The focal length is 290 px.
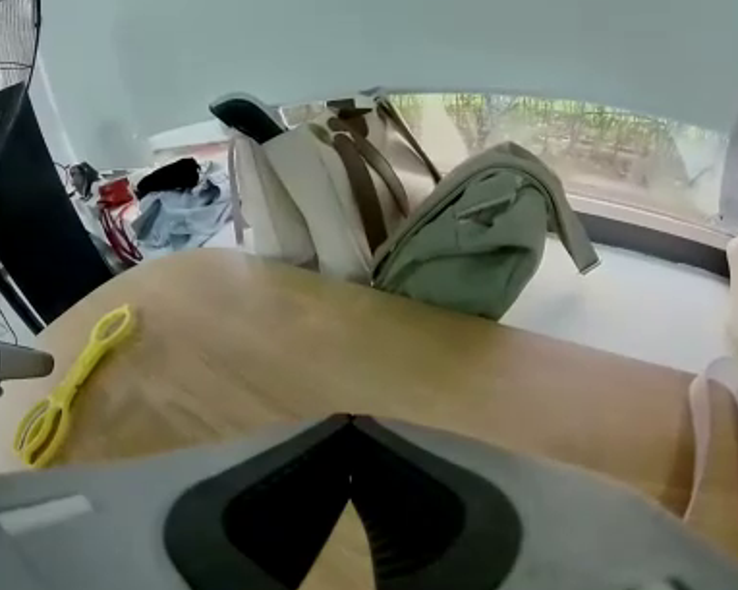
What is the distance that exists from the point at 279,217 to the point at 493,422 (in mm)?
326

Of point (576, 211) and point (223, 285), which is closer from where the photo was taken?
point (223, 285)

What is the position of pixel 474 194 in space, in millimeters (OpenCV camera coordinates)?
(94, -88, 240)

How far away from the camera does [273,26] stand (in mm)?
397

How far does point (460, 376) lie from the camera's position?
0.234m

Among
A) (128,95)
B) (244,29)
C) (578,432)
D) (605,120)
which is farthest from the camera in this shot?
(128,95)

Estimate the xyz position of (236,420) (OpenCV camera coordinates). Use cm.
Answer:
(-10.8, 10.6, 21.9)

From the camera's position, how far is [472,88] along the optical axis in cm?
36.8

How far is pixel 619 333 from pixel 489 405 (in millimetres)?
251

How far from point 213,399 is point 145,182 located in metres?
0.734

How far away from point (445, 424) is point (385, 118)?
420mm

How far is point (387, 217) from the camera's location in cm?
34.4

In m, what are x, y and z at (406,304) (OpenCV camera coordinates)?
(0.039, 0.010, 0.303)

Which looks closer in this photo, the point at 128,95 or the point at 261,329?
the point at 261,329

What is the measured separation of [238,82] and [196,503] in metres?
0.728

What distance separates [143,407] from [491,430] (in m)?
0.304

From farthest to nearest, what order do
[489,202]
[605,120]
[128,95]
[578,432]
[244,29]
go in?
[128,95], [605,120], [244,29], [489,202], [578,432]

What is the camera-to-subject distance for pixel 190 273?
38.9cm

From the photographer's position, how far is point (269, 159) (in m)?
0.277

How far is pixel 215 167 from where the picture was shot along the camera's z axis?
622 millimetres

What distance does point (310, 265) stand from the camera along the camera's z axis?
0.396 m

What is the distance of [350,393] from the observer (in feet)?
0.764
